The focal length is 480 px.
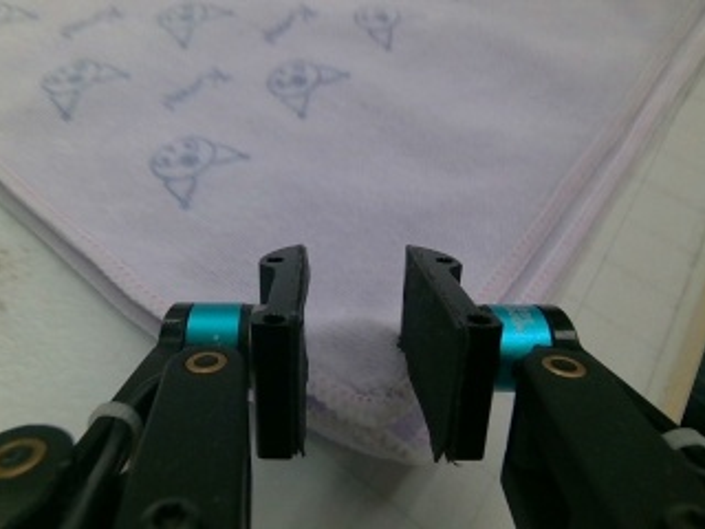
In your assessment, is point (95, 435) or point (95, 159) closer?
point (95, 435)

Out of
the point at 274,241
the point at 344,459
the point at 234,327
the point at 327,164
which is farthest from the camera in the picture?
the point at 327,164

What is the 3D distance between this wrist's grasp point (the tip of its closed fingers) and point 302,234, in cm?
3.5

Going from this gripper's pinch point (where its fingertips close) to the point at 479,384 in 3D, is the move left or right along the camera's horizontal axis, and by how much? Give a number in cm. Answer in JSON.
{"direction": "right", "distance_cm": 2.0}

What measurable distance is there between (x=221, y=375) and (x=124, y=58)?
0.532 ft

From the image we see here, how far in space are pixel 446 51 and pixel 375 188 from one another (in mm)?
82

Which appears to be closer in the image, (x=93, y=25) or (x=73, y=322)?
(x=73, y=322)

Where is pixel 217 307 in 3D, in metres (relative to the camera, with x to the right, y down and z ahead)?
(-0.024, 0.008, 0.084)

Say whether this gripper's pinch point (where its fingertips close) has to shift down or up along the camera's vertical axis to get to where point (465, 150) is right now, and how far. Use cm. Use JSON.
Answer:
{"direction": "up", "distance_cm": 4.8}

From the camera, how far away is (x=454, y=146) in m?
0.174

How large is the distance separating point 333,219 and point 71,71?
11.8cm

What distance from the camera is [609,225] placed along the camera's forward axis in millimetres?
163

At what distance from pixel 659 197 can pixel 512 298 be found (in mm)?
81

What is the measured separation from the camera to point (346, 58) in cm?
19.2

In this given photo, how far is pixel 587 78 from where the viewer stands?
0.204 meters

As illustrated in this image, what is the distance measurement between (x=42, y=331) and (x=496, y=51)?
19.7 centimetres

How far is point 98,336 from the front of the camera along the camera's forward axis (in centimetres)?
12.3

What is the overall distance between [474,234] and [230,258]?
0.242 ft

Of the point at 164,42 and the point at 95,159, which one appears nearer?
the point at 95,159

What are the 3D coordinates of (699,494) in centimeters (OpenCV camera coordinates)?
(3.5, 2.3, 5.2)

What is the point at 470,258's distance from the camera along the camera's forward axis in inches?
5.58

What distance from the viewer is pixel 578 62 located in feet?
0.682

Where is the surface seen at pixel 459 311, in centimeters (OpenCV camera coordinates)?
(1.7, 0.8, 7.8)

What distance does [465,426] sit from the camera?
0.252 feet

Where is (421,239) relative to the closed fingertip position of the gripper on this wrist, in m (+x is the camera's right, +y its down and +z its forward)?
(0.021, -0.015, 0.032)

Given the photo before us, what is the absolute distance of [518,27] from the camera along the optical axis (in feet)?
0.700

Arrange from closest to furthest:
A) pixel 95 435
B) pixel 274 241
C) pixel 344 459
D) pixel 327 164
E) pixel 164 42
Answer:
pixel 95 435, pixel 344 459, pixel 274 241, pixel 327 164, pixel 164 42
